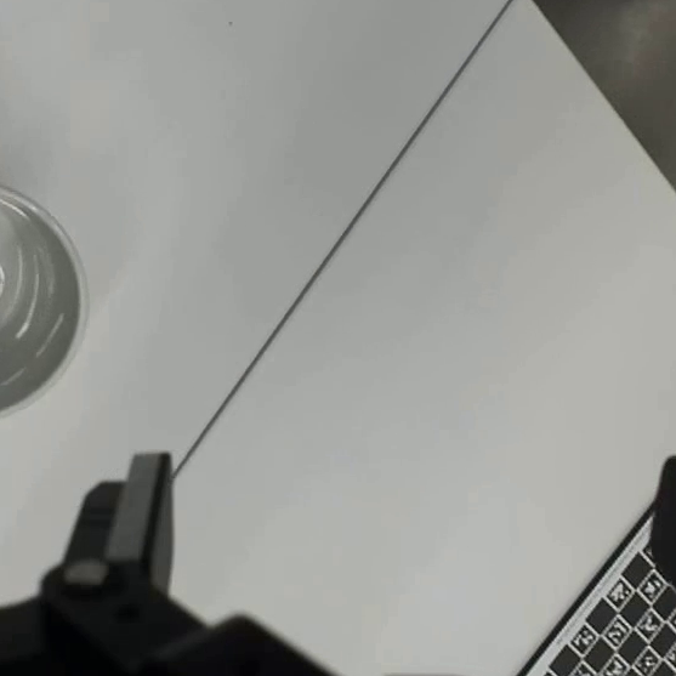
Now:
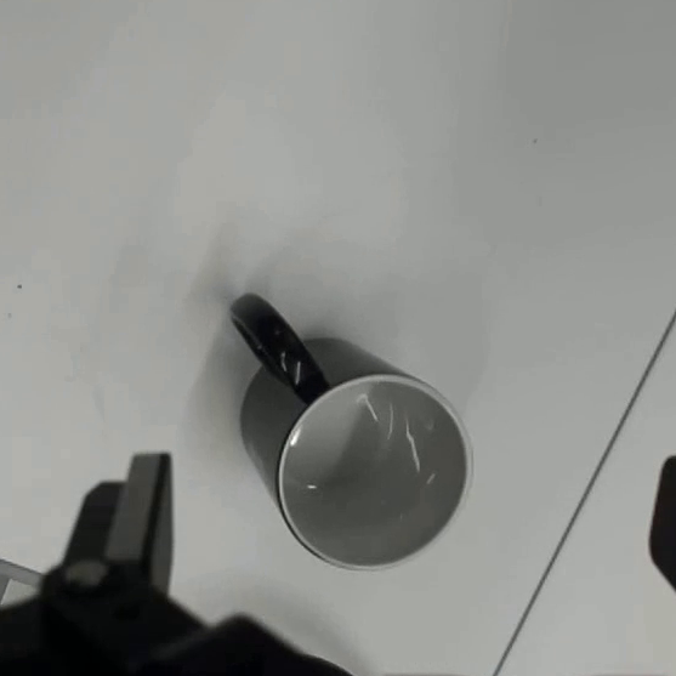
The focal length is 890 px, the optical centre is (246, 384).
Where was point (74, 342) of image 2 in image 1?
out of view
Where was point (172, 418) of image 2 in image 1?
out of view
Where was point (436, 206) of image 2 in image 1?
[112, 60]
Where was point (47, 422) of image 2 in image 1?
out of view
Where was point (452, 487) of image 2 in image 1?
[63, 351]
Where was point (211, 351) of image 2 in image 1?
out of view
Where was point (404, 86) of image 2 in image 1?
out of view
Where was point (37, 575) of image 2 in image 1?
out of view
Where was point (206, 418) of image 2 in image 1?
out of view
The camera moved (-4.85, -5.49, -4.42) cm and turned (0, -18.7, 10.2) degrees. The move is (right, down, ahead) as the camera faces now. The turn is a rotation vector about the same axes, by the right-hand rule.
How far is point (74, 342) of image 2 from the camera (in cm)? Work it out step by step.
In image 1: out of view, so can't triangulate
Estimated depth ≈ 43.4 cm
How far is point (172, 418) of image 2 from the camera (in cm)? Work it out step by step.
In image 1: out of view, so can't triangulate
Estimated depth ≈ 44.8 cm
